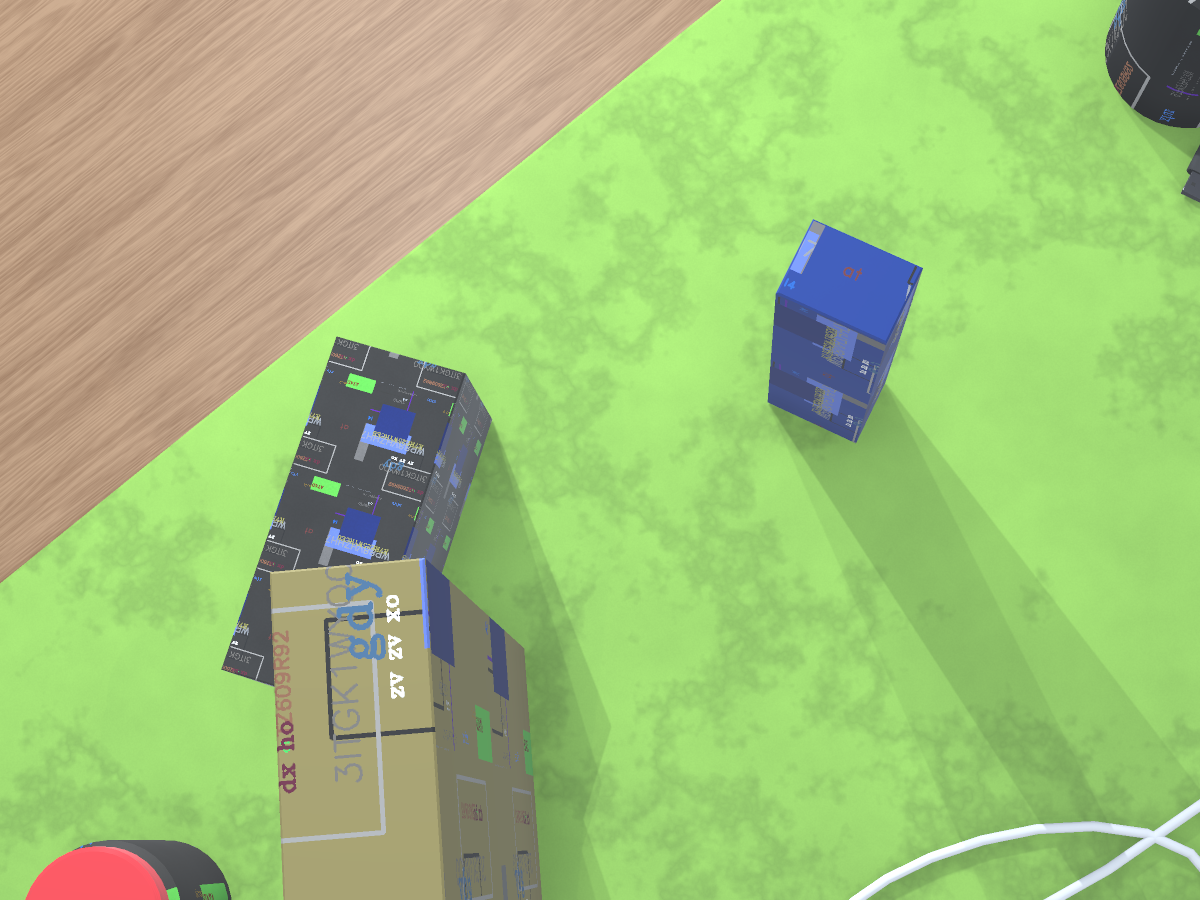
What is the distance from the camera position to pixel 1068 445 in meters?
0.91

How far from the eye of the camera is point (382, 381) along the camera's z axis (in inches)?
33.26

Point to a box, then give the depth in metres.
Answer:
[367, 479], 0.836 metres

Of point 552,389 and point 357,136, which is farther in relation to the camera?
point 357,136

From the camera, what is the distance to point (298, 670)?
2.010 ft

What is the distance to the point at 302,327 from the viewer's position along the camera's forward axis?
184.1 centimetres

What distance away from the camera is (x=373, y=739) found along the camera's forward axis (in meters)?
0.61

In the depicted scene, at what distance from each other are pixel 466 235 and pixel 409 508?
0.19 meters

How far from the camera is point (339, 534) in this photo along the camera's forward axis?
0.83m

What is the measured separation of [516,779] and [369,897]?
0.761 feet

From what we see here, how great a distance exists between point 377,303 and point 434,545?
0.15 meters

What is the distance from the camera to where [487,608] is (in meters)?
0.92

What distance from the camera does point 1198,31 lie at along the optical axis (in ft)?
2.75

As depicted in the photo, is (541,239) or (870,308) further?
(541,239)

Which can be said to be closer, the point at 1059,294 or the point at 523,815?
the point at 523,815

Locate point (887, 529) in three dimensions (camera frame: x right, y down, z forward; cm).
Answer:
(14.3, 4.0, 91.0)

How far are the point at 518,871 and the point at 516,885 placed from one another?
0.01 meters

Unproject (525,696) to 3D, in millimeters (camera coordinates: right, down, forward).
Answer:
(-37, 121, 895)
